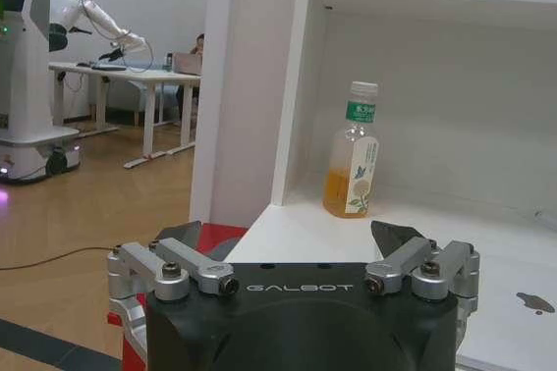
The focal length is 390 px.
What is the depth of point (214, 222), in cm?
91.7
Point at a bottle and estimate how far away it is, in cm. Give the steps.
Location: (348, 191)
Endpoints: (343, 217), (369, 83)
Size in the image = sqrt((369 - 343)**2 + (217 - 83)**2) = 136 px
True size ~ 20.1 cm
Depth = focal length * true size / size in the image = 390 * 20.1 / 136 = 57.6 cm
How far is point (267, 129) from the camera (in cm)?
85.3
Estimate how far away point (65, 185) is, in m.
2.583
